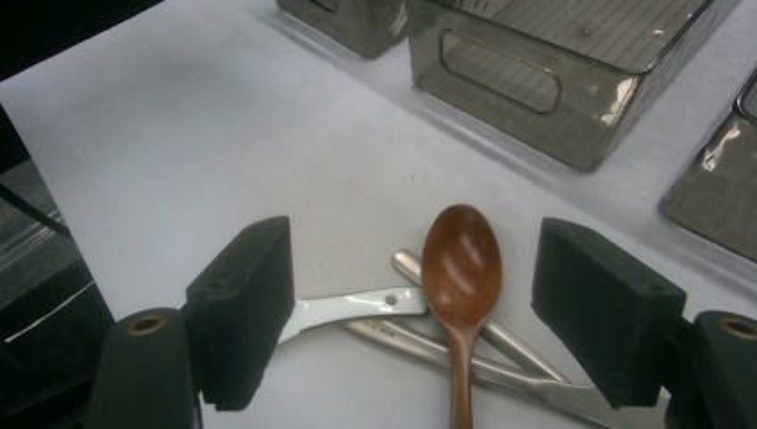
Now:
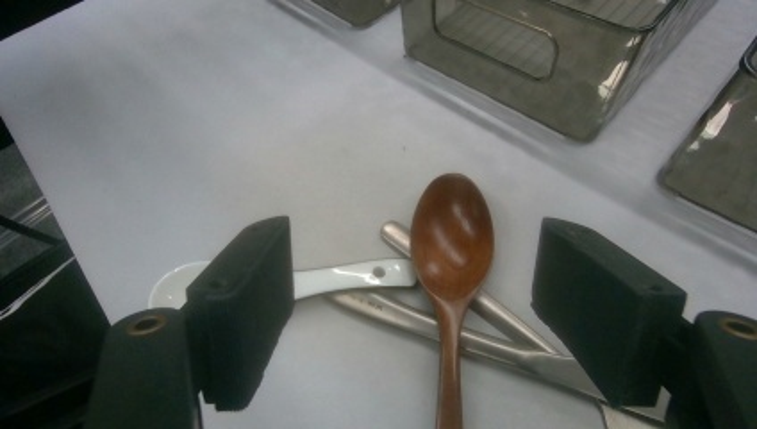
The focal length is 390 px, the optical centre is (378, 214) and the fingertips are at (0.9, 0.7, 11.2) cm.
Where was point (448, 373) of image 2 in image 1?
[460, 400]
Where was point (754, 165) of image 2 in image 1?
[750, 199]
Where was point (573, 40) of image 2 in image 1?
[575, 79]
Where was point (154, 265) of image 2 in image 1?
[168, 284]
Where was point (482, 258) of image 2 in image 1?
[491, 287]
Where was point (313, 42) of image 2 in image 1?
[323, 71]
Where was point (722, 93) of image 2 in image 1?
[720, 129]
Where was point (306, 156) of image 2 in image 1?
[316, 184]
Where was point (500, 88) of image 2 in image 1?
[505, 120]
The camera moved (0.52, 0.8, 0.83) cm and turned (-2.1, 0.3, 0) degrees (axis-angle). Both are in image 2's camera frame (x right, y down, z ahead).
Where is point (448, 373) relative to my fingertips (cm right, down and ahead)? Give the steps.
In image 1: (460, 400)
Lens distortion: small
Corrected for the turn = (460, 400) rotated by (2.1, -0.3, 0) degrees = (457, 383)
Disparity in y = 383 - 373 = 10 px
Pixels from centre = 383 - 214 = 169 px
Depth = (focal length * move down - pixels from centre * move ahead) / disparity = (390 * 0.8 - 169 * 0.83) / 10 = (312 - 140.27) / 10 = 171.73 / 10 = 17.2 cm
Right of the camera = (x - centre x) * depth / focal length = (448 - 378) * 17.2 / 390 = 3.1 cm
Down from the camera = (y - centre y) * depth / focal length = (373 - 214) * 17.2 / 390 = 7.0 cm
From the fingertips = (right, down, depth) - fingertips = (3.1, 7.0, 17.2) - (0.9, 0.7, 11.2) = (2.2, 6.3, 6.0) cm
Would the fingertips close on that exact spot? no
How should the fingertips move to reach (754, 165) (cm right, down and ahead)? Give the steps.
In image 1: (750, 199)
Lens distortion: small
Corrected for the turn = (750, 199) rotated by (2.1, -0.3, 0) degrees = (747, 185)
Disparity in y = 185 - 165 = 20 px
Pixels from centre = 185 - 214 = -29 px
Depth = (focal length * move down - pixels from centre * move ahead) / disparity = (390 * 0.8 - (-29) * 0.83) / 20 = (312 - (-24.07)) / 20 = 336.07 / 20 = 16.8 cm
Right of the camera: about 16.4 cm
Down from the camera: about -2.1 cm
From the fingertips = (right, down, depth) - fingertips = (16.4, -2.1, 16.8) - (0.9, 0.7, 11.2) = (15.5, -2.8, 5.6) cm
Would the fingertips close on that exact spot? no
